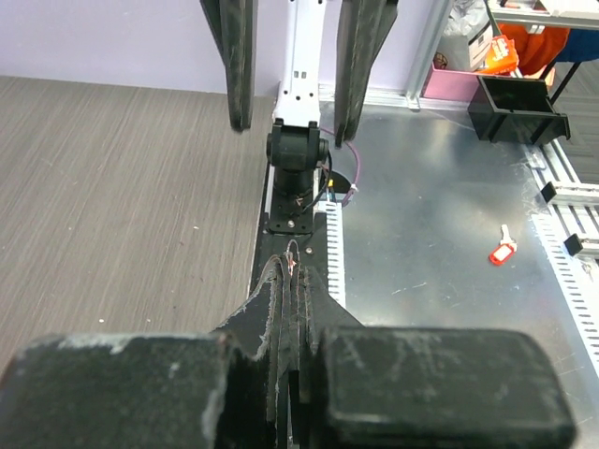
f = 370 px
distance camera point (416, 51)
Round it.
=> 74 centimetres.
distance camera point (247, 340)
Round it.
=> 7 centimetres.
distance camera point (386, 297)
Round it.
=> 53 centimetres.
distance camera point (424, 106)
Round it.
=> 79 centimetres.
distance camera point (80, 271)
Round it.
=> 52 centimetres.
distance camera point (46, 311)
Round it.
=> 49 centimetres.
